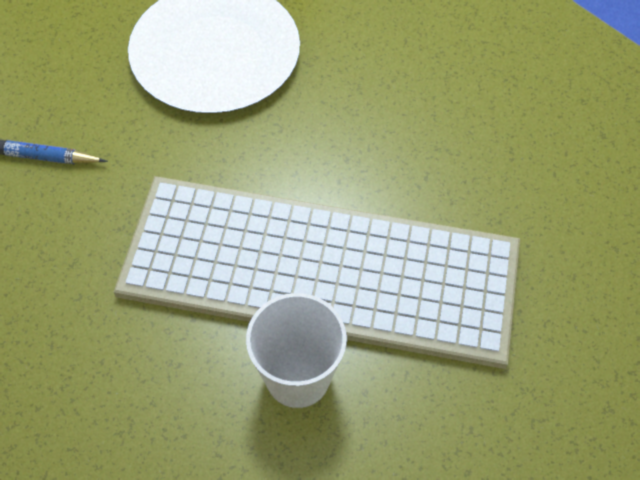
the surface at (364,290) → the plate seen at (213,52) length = 0.334 m
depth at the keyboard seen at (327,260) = 0.818 m
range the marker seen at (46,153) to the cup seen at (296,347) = 0.324 m
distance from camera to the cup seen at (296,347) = 0.785 m
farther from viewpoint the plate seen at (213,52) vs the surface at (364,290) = the plate seen at (213,52)
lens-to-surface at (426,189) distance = 0.878 m
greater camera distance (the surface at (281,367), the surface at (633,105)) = the surface at (633,105)
